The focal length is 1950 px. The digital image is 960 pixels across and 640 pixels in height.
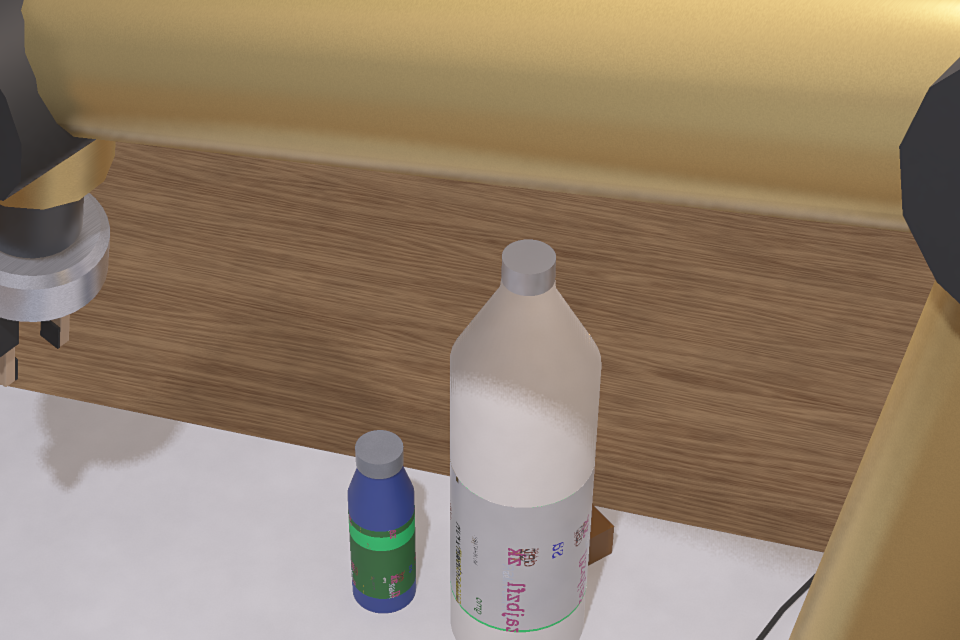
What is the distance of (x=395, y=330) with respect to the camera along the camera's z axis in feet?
8.993

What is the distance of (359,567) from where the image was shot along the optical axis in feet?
4.158

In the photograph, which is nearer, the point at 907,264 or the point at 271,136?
the point at 271,136

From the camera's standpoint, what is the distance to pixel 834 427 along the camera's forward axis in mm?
2605

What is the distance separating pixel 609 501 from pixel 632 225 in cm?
56.4

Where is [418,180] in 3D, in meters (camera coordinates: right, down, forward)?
(-0.094, -0.214, 2.997)

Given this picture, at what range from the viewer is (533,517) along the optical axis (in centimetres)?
115.7

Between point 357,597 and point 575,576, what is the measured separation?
161mm

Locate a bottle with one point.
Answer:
(522, 458)

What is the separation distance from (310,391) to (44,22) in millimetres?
1820

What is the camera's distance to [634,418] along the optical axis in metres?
2.614

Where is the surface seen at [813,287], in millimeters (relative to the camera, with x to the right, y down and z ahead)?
(481, -47, 2818)

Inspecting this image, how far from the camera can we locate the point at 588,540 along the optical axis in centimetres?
121.8

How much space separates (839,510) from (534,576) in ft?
4.496

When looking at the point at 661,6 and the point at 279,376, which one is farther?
the point at 279,376

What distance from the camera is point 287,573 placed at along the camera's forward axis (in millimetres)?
1314

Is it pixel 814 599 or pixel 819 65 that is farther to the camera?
pixel 814 599

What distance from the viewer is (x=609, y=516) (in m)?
1.356
